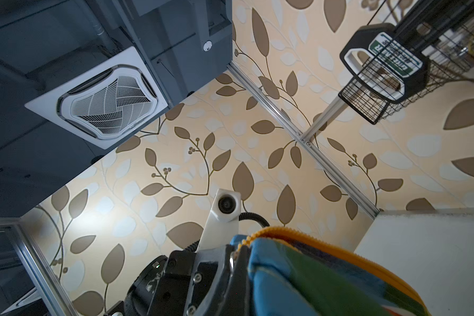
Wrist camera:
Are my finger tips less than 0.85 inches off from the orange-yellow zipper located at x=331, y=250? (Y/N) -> N
